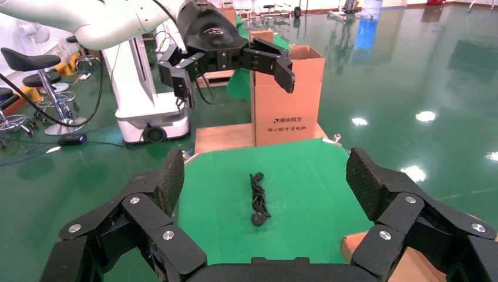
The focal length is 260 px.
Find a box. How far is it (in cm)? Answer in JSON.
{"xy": [284, 111], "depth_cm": 156.8}
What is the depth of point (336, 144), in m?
0.978
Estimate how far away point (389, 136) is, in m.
2.057
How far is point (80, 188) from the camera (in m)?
1.963
